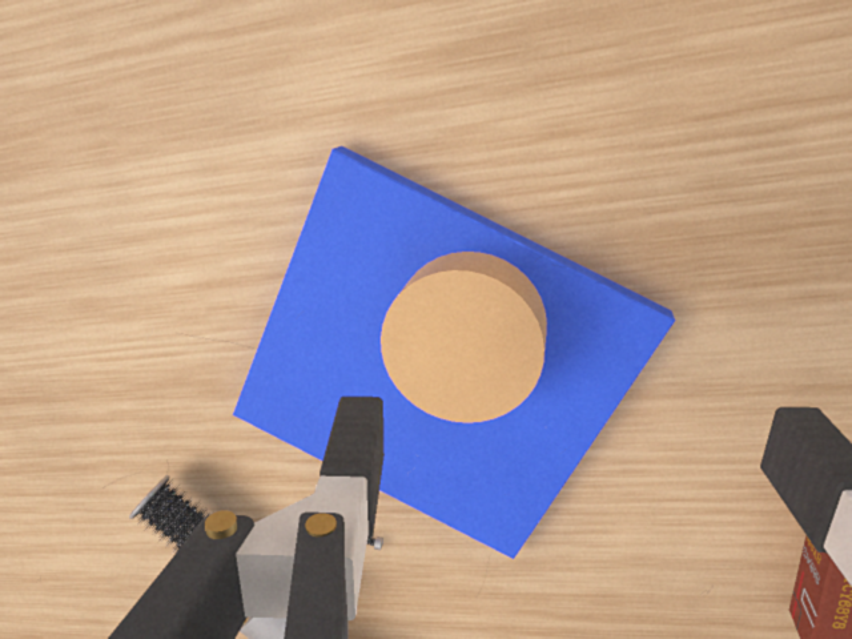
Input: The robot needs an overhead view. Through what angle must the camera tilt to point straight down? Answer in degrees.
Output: 24
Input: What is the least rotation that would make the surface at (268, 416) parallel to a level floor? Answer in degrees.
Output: 0
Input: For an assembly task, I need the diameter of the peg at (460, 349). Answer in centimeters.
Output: 4.5
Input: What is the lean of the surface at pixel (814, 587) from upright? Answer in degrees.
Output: 0
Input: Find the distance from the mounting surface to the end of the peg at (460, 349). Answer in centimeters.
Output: 1.9
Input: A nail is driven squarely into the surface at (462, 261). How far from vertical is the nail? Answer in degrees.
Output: 90
